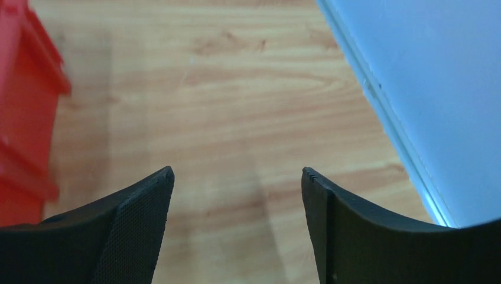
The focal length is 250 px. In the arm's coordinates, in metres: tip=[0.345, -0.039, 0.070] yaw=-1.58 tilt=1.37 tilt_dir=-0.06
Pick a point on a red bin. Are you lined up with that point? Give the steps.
Red bin: at (33, 80)
Spot straight below the gripper: (224, 201)
Offset right in the image ≈ -0.135 m
Offset up in the image ≈ 0.060 m
Image right, in the arm's axes = (cos(yaw), sin(yaw)) = (cos(-1.58), sin(-1.58)) = (-0.009, -1.000)
Image up, in the arm's axes = (-sin(yaw), cos(yaw)) = (1.000, -0.009)
Move = offset right × image right + offset up × image up = -0.135 × (-0.009, -1.000) + 0.060 × (1.000, -0.009) = (0.061, 0.134) m
New position = tip + move = (0.345, -0.039) + (0.061, 0.134) = (0.406, 0.095) m
Distance to move = √(0.061² + 0.134²) = 0.147 m
Lined up (within 0.02 m)? 0.147 ≥ 0.02, so no
